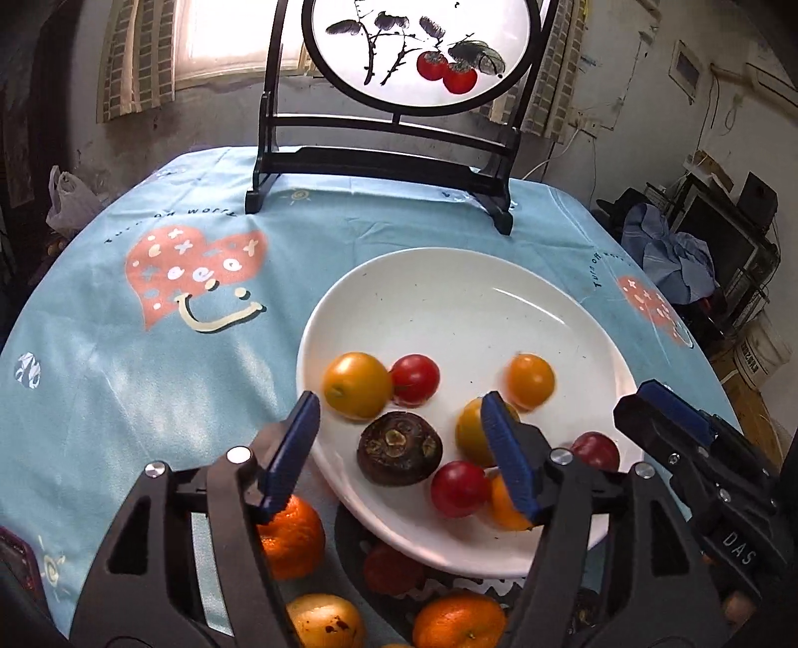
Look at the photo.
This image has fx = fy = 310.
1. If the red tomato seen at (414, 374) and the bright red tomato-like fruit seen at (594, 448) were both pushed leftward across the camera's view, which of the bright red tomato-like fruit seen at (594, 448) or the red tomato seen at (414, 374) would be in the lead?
the red tomato
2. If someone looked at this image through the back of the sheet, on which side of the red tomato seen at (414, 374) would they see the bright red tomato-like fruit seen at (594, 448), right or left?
left
